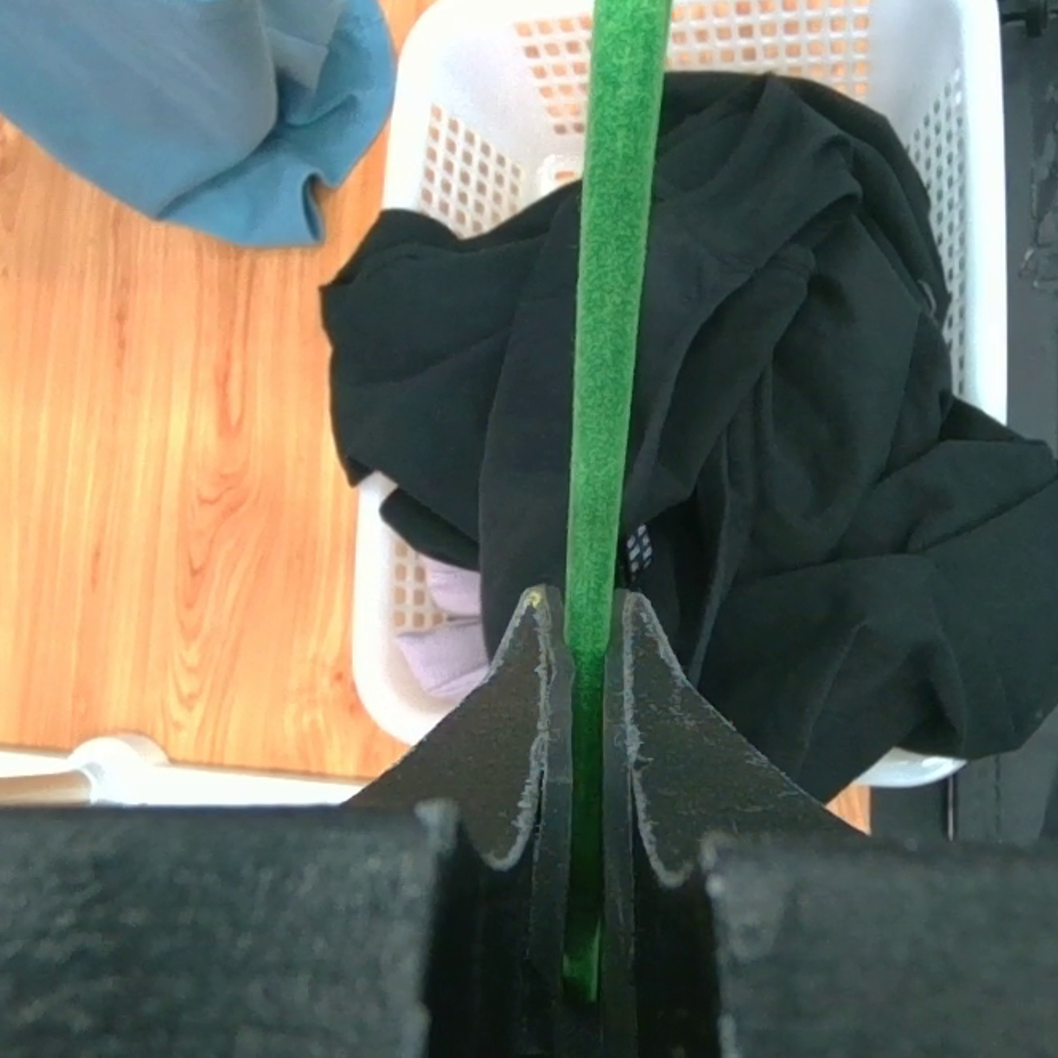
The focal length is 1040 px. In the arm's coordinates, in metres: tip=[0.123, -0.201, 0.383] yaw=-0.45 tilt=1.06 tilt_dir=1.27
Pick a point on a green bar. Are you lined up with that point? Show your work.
Green bar: pixel (611, 342)
Where the gripper would land if lowered vertically: (757, 649)
Gap right in the picture ≈ 0.016 m (as if seen from straight overhead; perspective puts the point's pixel left of the landing spot)
Gap up in the picture ≈ 0.024 m
Picture right, in the arm's axes = (cos(yaw), sin(yaw)) = (cos(-0.45), sin(-0.45)) = (0.900, -0.435)
Picture up, in the arm's axes = (-sin(yaw), cos(yaw)) = (0.435, 0.900)
Move = gap right · picture right + gap up · picture up = 0.016 · (0.900, -0.435) + 0.024 · (0.435, 0.900) = (0.025, 0.015) m
Goal = tip + move = (0.123, -0.201) + (0.025, 0.015) = (0.148, -0.186) m
Distance to move = √(0.025² + 0.015²) = 0.029 m
Lined up (within 0.02 m)? 0.029 ≥ 0.02, so no
